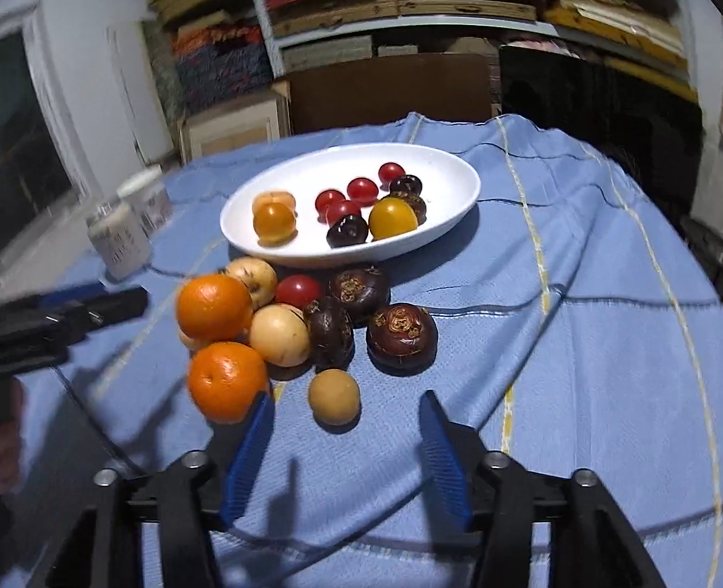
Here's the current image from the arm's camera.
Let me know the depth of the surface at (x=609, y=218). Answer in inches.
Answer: 10.0 in
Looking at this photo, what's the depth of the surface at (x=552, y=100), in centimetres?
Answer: 86.3 cm
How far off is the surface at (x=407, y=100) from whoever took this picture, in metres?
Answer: 1.109 m
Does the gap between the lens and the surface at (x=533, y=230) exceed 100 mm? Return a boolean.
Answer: true
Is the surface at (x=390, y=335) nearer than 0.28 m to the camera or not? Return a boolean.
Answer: true
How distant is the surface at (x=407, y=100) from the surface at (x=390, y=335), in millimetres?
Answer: 1240 mm
